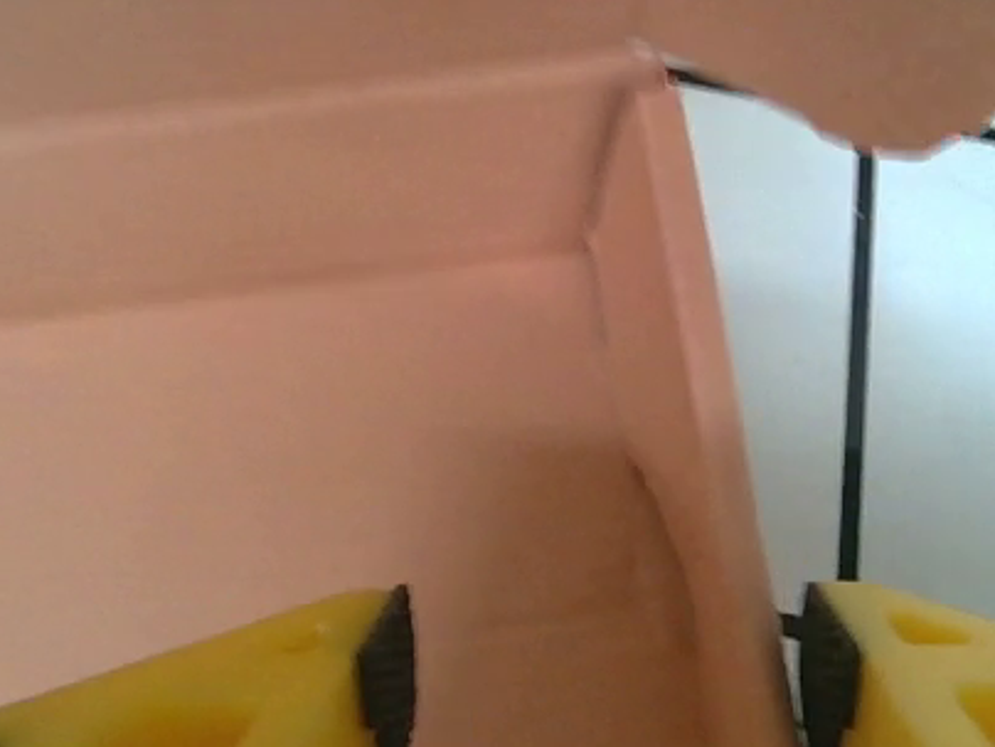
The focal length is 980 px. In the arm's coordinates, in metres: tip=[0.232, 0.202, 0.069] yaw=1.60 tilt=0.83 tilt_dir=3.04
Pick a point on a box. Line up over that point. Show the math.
Box: pixel (171, 48)
Spot straight below the gripper: (549, 641)
Offset right in the picture ≈ -0.046 m
Offset up in the picture ≈ 0.058 m
Picture right, in the arm's axes = (cos(yaw), sin(yaw)) = (cos(1.60), sin(1.60)) = (-0.029, 1.000)
Picture up, in the arm's axes = (-sin(yaw), cos(yaw)) = (-1.000, -0.029)
Move = offset right × picture right + offset up × picture up = -0.046 × (-0.029, 1.000) + 0.058 × (-1.000, -0.029) = (-0.057, -0.048) m
Target = tip + move = (0.232, 0.202) + (-0.057, -0.048) = (0.175, 0.154) m
Length of the move = √((-0.057)² + (-0.048)²) = 0.075 m
Lined up before moving (within 0.02 m)? 0.075 ≥ 0.02, so no
